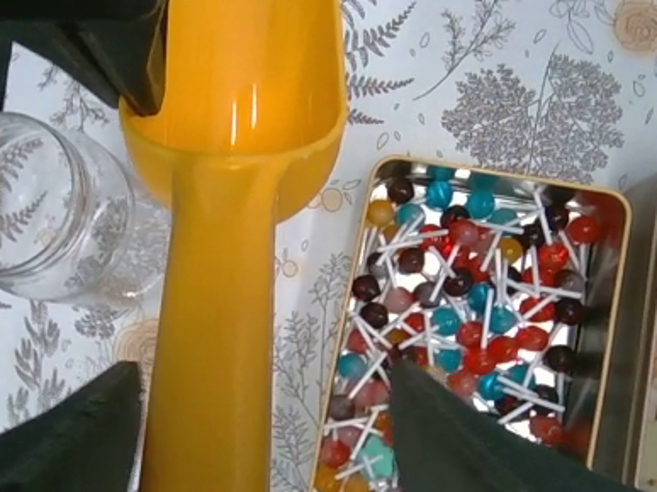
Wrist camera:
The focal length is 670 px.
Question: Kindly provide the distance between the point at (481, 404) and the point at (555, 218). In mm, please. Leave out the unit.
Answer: 98

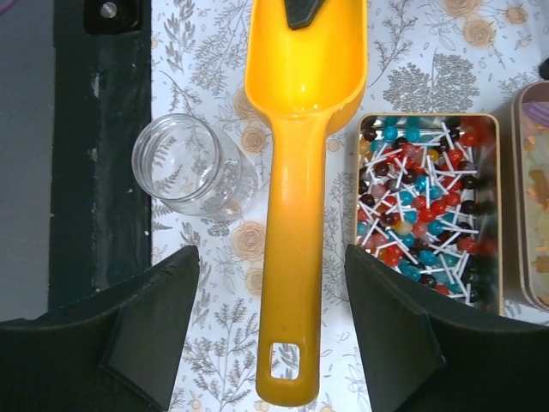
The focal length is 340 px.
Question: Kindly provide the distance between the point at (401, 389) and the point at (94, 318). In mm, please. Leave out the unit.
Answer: 76

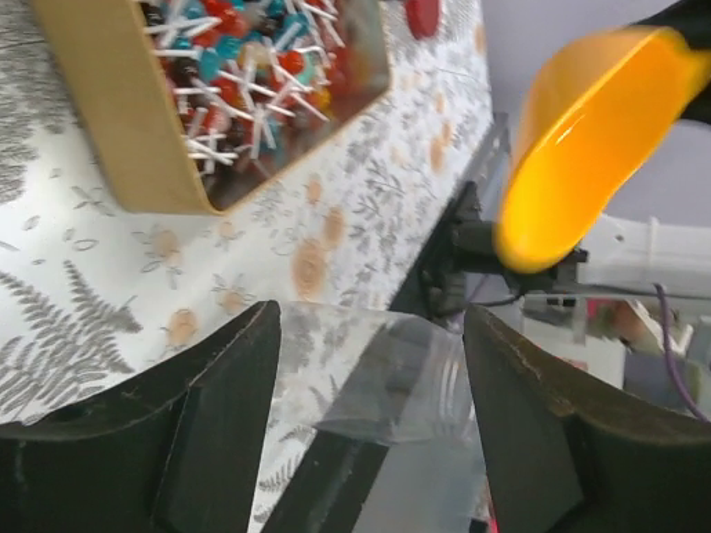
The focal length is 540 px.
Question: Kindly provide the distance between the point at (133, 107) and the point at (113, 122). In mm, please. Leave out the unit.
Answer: 14

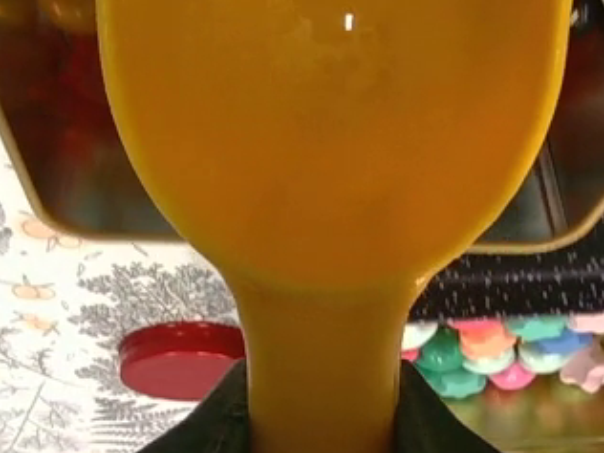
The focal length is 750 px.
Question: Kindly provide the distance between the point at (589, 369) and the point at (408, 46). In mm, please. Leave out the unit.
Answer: 258

